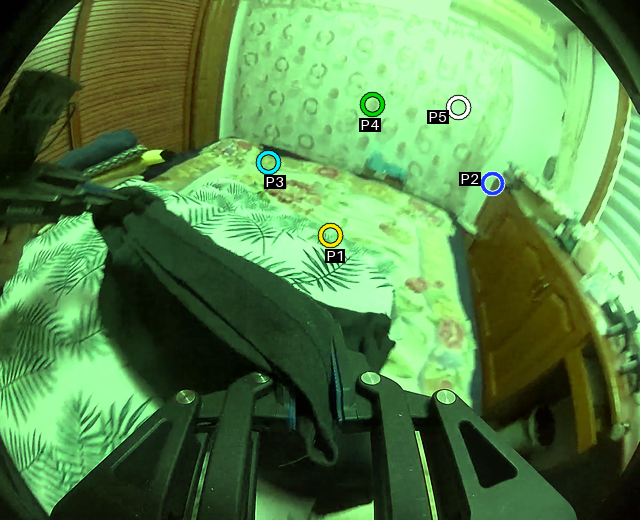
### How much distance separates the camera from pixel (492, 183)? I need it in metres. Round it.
approximately 1.5 m

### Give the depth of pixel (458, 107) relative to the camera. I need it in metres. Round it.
approximately 1.3 m

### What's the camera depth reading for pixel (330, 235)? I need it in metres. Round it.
approximately 0.8 m

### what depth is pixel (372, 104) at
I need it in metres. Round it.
approximately 1.6 m

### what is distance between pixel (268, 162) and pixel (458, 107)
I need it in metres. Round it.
approximately 1.4 m

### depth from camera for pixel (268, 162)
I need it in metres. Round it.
approximately 1.2 m

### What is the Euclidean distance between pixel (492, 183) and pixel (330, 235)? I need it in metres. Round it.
approximately 1.7 m

